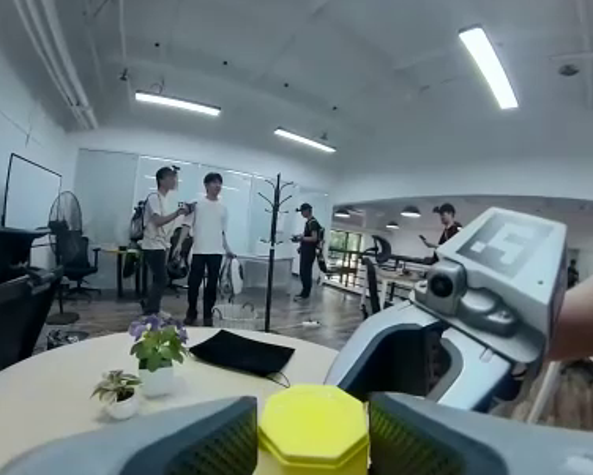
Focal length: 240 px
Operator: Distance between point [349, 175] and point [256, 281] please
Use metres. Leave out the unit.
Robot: 3.23
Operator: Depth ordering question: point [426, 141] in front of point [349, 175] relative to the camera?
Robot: Yes
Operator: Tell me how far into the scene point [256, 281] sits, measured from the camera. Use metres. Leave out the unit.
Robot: 4.69
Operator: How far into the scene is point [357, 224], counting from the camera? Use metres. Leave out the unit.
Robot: 5.75
